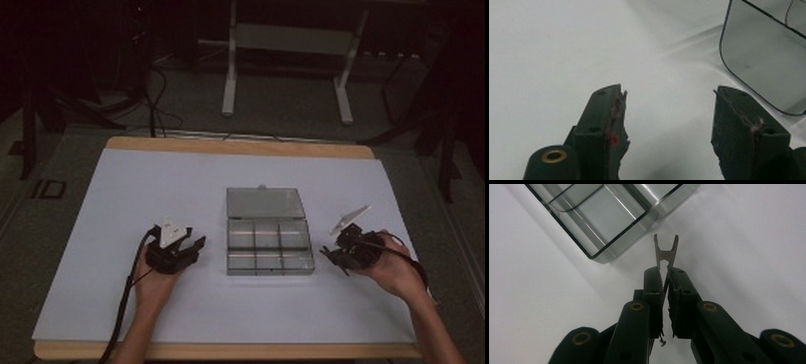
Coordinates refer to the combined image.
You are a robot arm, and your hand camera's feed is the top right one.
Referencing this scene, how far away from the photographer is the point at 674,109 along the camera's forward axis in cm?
15.2

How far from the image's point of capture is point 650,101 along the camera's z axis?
15.5cm

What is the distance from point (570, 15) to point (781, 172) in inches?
7.02

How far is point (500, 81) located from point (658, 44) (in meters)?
0.10

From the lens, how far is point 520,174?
0.406 ft

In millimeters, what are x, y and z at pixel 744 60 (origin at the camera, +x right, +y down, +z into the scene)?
(52, -16, 156)

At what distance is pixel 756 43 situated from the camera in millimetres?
144

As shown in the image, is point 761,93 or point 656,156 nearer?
point 656,156

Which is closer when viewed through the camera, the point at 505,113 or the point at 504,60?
the point at 505,113

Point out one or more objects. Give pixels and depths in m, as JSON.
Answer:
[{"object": "box wall", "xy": [772, 55], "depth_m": 0.140}]

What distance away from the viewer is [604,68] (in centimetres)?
17.1

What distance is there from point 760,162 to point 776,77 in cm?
8.5

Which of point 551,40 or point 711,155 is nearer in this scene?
point 711,155

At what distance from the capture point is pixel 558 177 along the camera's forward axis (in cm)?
6.2

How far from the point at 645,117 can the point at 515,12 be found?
13.1 centimetres

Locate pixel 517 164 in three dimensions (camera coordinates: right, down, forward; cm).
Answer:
(-5.9, 3.4, 12.7)

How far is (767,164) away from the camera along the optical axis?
7.3 centimetres

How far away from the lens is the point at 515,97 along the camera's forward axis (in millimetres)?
153
